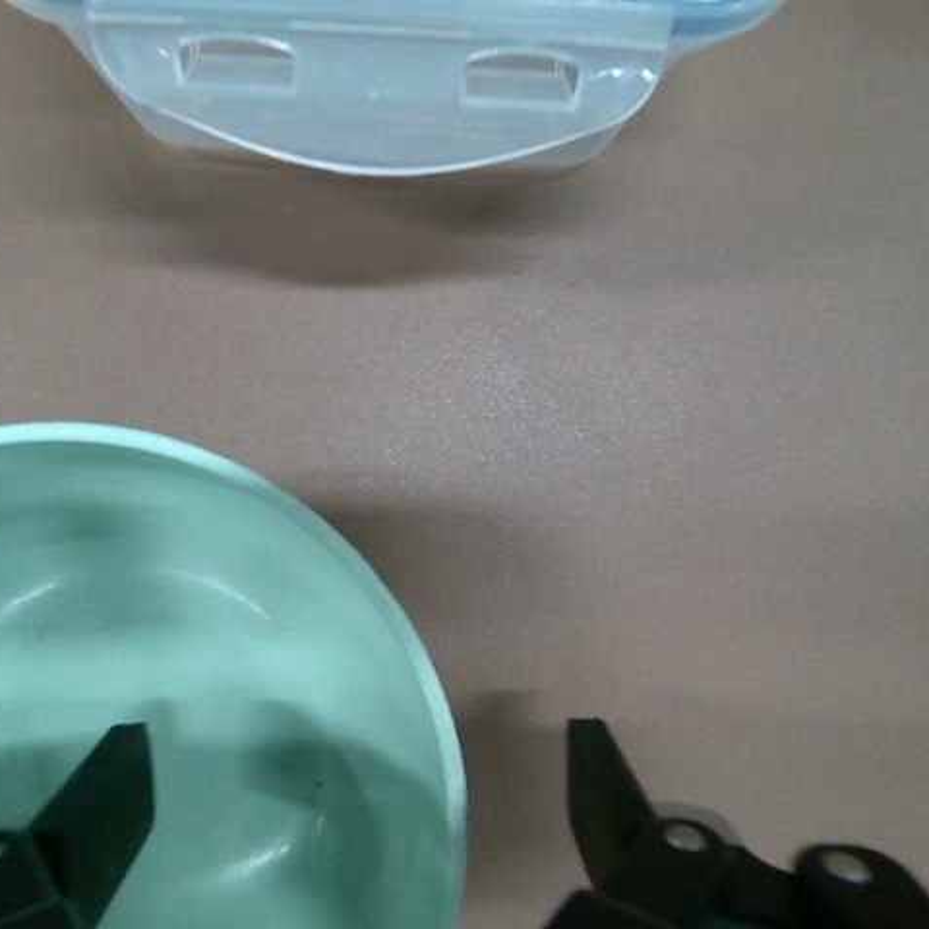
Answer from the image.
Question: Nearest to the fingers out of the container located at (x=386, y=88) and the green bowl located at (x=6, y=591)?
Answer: green bowl

